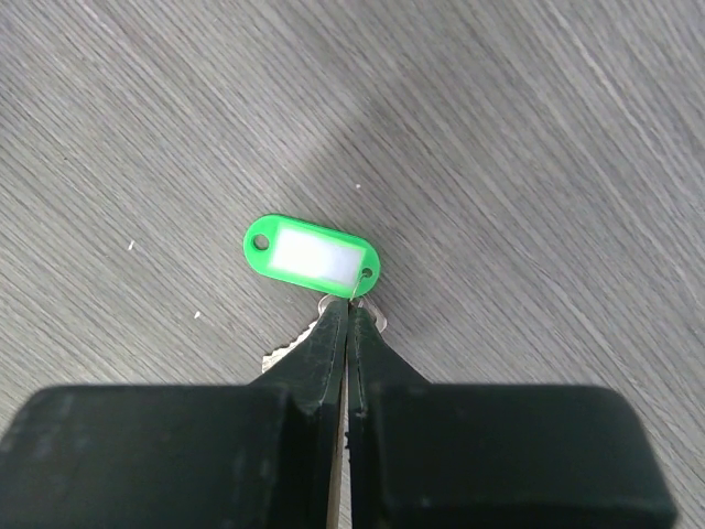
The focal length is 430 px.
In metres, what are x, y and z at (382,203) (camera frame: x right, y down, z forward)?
(0.010, -0.021, 0.148)

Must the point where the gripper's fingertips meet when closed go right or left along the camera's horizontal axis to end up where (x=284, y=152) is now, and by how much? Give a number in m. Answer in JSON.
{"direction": "left", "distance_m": 0.020}

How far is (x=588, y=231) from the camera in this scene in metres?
0.149

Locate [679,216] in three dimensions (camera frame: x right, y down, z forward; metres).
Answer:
(0.112, -0.016, 0.147)

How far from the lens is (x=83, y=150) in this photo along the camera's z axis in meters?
0.146

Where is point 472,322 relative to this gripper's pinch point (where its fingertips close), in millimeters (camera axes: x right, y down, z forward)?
(47, 4, 12)

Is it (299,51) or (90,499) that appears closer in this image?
(90,499)

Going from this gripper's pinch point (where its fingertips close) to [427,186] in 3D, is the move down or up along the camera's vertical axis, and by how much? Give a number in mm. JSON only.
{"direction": "up", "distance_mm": 44}

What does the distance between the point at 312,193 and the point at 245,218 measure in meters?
0.026

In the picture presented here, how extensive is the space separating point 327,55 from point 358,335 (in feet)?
0.287

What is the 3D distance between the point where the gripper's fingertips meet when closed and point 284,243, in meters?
0.033

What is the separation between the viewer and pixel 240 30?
133mm

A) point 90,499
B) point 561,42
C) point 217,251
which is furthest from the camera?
point 217,251

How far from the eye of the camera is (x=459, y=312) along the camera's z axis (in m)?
0.160

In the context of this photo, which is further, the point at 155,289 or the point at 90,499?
the point at 155,289

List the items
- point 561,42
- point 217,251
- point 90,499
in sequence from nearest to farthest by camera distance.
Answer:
1. point 90,499
2. point 561,42
3. point 217,251

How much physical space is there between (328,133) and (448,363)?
0.315 ft

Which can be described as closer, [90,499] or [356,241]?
[90,499]

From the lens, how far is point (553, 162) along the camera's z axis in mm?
143

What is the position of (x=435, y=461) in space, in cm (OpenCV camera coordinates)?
(0.6, 1.4, 3.1)

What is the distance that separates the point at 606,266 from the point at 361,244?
0.289 ft

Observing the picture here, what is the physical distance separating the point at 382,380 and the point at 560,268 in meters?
0.101

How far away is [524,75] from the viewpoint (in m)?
0.135

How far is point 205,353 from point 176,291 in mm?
27

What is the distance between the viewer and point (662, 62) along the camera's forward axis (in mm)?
132

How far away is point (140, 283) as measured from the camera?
0.160m

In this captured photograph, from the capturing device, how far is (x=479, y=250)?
153 millimetres
